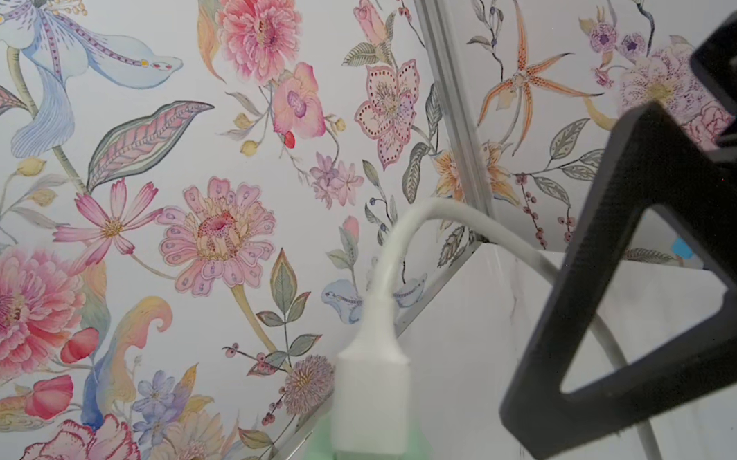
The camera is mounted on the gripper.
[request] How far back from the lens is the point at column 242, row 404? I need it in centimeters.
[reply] 61.8 centimeters
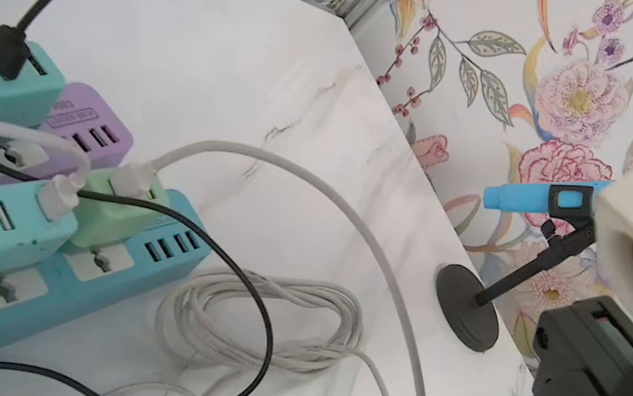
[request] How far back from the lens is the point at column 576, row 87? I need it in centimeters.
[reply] 69.0 centimeters
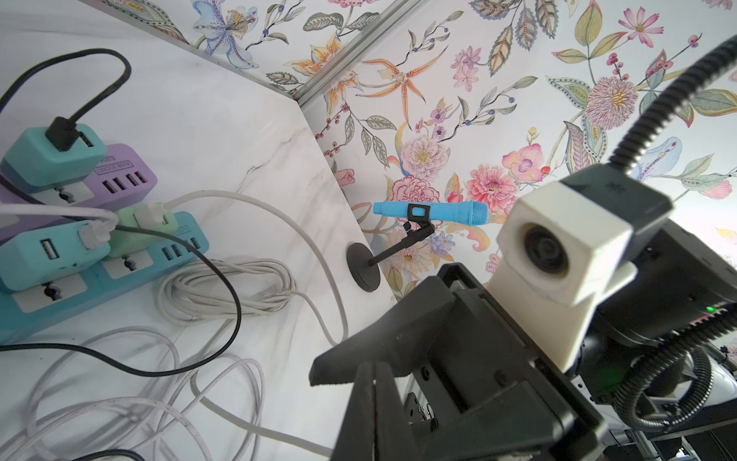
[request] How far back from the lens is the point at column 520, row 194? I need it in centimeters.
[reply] 66.0 centimeters
